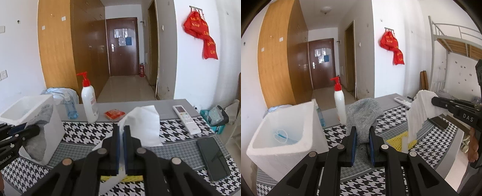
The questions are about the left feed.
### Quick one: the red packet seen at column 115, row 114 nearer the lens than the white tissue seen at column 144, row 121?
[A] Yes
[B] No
[B] No

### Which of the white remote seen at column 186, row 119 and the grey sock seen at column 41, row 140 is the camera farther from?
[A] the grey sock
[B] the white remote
[B] the white remote

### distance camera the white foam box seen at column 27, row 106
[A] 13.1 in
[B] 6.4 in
[A] 13.1 in

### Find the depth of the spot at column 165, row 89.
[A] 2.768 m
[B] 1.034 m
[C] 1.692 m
[C] 1.692 m

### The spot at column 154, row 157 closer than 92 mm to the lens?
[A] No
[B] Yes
[B] Yes

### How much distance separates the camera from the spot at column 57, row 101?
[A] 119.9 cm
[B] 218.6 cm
[A] 119.9 cm

